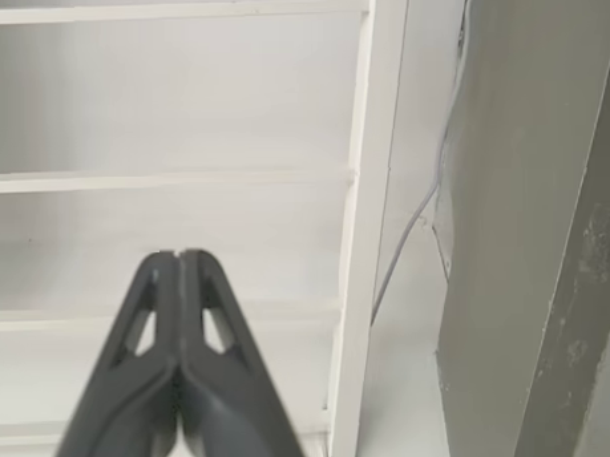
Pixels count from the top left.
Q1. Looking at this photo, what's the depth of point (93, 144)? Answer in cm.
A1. About 97.0 cm.

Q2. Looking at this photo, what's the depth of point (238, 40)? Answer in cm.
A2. About 95.3 cm.

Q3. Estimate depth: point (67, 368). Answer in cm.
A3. About 95.5 cm.

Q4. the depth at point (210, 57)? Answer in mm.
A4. About 955 mm.

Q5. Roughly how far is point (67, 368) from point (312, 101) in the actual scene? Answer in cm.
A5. About 55.8 cm.

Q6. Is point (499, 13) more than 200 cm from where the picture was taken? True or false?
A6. False.

